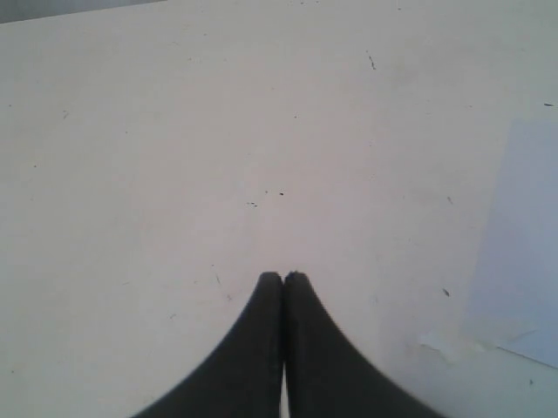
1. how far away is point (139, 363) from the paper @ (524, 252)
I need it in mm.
~237 mm
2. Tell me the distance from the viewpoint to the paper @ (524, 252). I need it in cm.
~26.5 cm
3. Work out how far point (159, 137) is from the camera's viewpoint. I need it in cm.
~40.5 cm
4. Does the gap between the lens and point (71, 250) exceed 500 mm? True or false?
False
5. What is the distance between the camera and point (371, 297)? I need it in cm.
~25.5 cm
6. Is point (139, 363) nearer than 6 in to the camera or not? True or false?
False
